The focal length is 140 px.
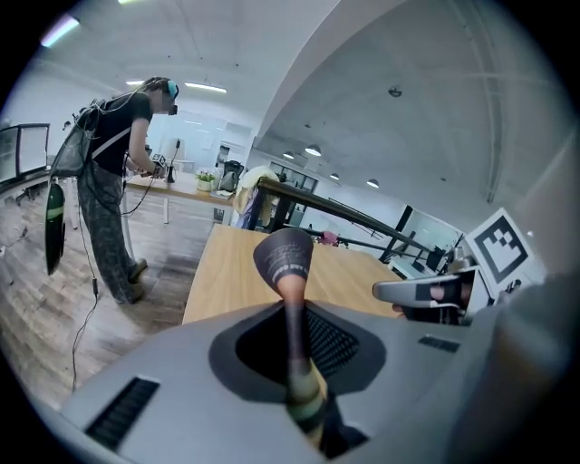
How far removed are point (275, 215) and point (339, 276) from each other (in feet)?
1.57

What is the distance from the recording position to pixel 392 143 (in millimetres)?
3097

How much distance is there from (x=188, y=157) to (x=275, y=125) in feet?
11.56

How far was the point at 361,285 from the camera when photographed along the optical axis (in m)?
0.56

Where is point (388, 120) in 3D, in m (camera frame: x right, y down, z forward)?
(2.404, -2.747, 2.346)

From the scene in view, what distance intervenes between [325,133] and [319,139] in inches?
23.75

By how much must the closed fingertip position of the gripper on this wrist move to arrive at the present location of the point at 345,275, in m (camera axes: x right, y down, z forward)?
(0.250, 0.144, 0.483)

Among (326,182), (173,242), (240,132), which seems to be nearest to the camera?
(173,242)

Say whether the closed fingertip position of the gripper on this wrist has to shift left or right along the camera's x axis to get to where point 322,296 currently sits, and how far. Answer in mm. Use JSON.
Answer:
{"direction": "right", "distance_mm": 95}

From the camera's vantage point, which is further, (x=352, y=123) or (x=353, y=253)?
(x=352, y=123)

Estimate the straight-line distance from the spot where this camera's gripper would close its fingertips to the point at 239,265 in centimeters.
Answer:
34.8

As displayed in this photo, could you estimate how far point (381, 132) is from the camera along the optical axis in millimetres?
2932

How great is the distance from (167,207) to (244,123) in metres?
3.81

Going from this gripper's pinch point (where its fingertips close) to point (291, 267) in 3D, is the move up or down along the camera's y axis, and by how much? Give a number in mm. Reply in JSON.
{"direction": "up", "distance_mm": 25}

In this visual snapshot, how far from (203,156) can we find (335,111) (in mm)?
4149

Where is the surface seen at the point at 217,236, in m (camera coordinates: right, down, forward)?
(-0.291, 0.014, 0.504)

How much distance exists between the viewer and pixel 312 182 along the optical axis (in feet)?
23.16

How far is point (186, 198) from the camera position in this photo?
2.640 feet

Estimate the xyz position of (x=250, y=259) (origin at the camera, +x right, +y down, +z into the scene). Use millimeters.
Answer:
(-137, 94, 456)

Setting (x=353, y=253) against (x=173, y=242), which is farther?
(x=173, y=242)

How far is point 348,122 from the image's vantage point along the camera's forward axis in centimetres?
317.6

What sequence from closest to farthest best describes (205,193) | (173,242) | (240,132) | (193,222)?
(205,193), (173,242), (193,222), (240,132)

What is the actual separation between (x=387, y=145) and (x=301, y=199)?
468.7 cm

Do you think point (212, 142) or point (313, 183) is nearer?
point (212, 142)

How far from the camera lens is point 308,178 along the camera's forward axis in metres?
6.83

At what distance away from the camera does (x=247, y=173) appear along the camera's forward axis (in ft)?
2.32

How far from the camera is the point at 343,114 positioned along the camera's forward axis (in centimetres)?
292.7
